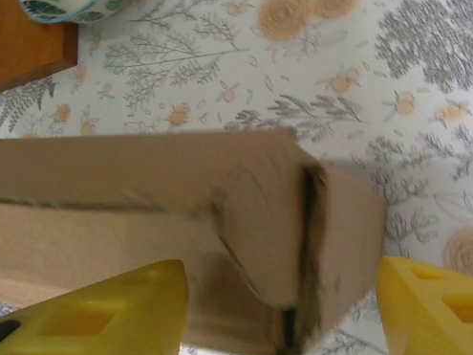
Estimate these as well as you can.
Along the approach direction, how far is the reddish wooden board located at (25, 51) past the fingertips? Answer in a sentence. The approach depth from the fingertips to the reddish wooden board located at (25, 51) is about 31.1 cm.
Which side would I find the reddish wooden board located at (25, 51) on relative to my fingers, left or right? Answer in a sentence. For alignment with the reddish wooden board located at (25, 51), the direction of travel is left.
